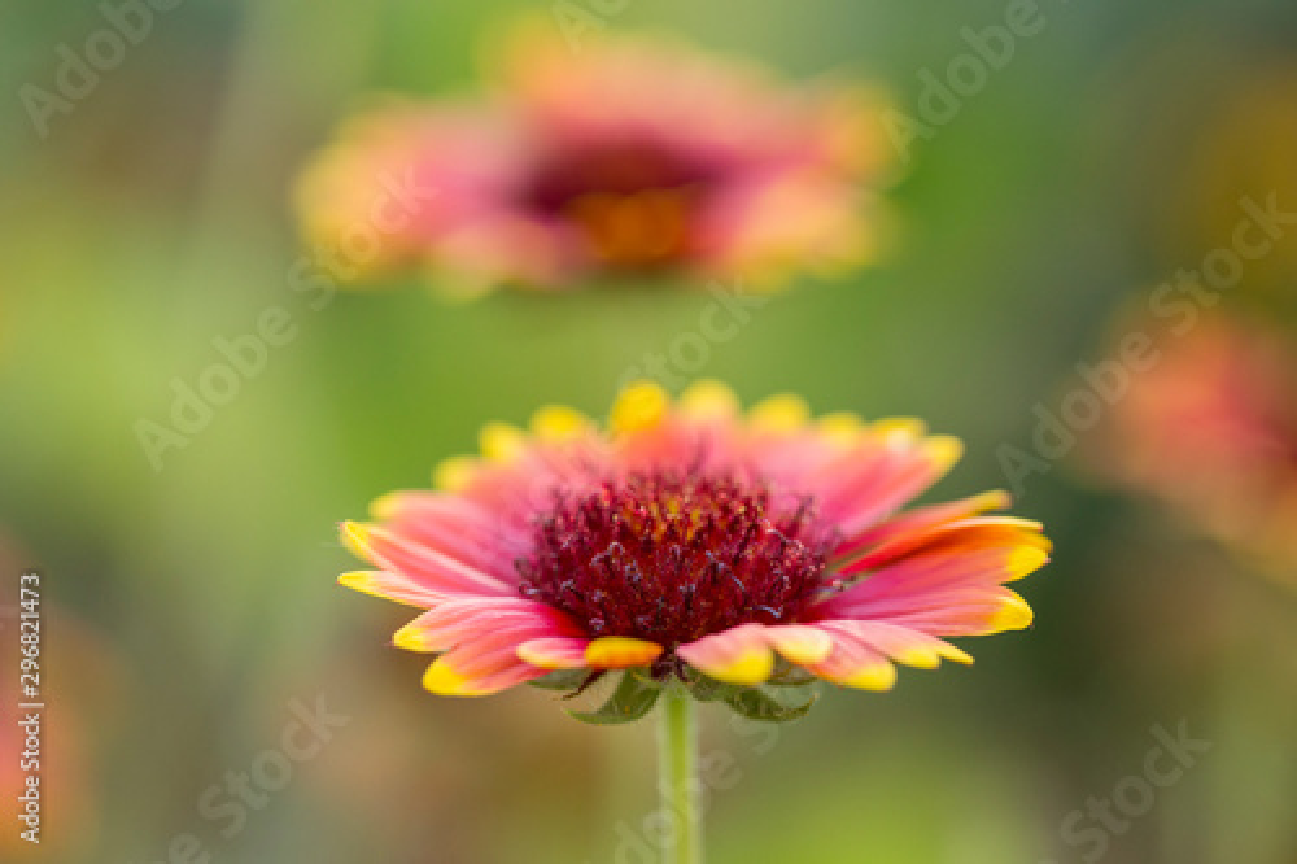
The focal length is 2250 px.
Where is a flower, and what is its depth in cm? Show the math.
Position in the image: (693, 548)
Opposite edges: (356, 553), (1046, 543)
Apparent size = √((1046 − 356)² + (553 − 543)²) = 690 px
Actual size ≈ 6.6 cm
Distance from the camera = focal length × actual size ÷ apparent size = 2250 × 6.6 ÷ 690 = 21.5 cm
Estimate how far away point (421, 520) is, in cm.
22.3
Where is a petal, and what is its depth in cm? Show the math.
Position in the image: (481, 624)
Opposite edges: (392, 636), (566, 616)
Apparent size = √((566 − 392)² + (636 − 616)²) = 175 px
Actual size ≈ 1.5 cm
Distance from the camera = focal length × actual size ÷ apparent size = 2250 × 1.5 ÷ 175 = 19.3 cm
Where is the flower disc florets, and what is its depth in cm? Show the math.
Position in the image: (675, 559)
Opposite edges: (517, 564), (826, 553)
Apparent size = √((826 − 517)² + (564 − 553)²) = 309 px
Actual size ≈ 2.9 cm
Distance from the camera = focal length × actual size ÷ apparent size = 2250 × 2.9 ÷ 309 = 21.1 cm
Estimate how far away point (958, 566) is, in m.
0.206
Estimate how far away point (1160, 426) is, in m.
0.317
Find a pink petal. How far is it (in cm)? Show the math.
Position in the image: (421, 564)
Opposite edges: (343, 533), (512, 592)
Apparent size = √((512 − 343)² + (592 − 533)²) = 179 px
Actual size ≈ 1.7 cm
Distance from the camera = focal length × actual size ÷ apparent size = 2250 × 1.7 ÷ 179 = 21.4 cm
